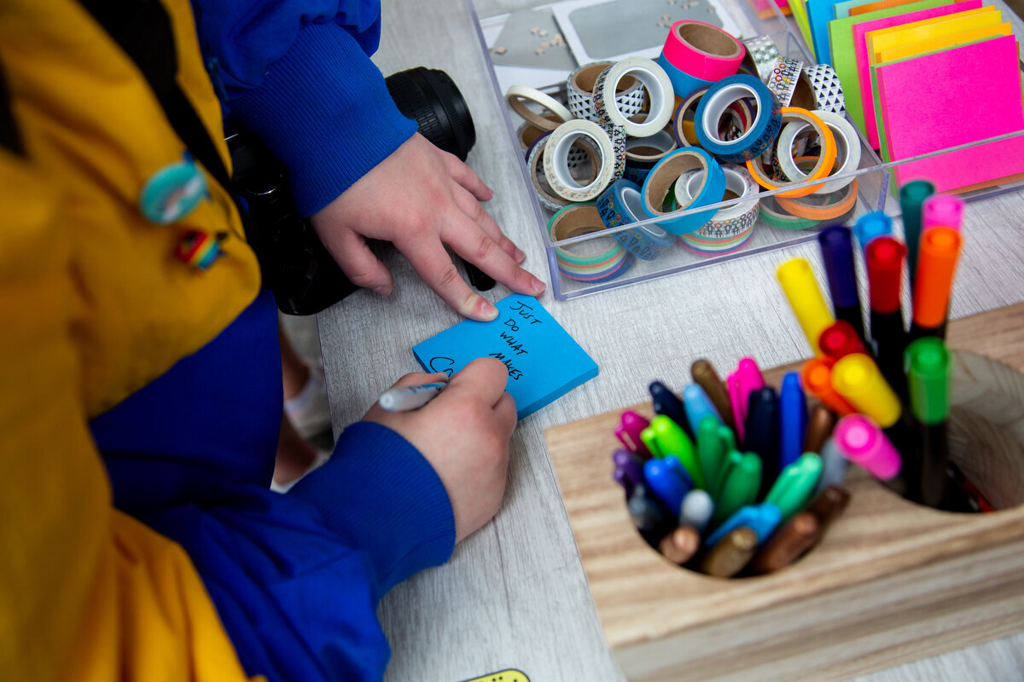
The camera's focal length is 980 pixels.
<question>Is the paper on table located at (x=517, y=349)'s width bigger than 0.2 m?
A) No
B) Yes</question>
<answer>A</answer>
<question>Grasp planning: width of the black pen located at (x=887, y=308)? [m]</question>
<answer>0.012 m.</answer>
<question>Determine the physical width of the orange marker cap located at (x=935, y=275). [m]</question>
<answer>0.013 m.</answer>
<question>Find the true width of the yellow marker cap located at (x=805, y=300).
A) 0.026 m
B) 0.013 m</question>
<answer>B</answer>
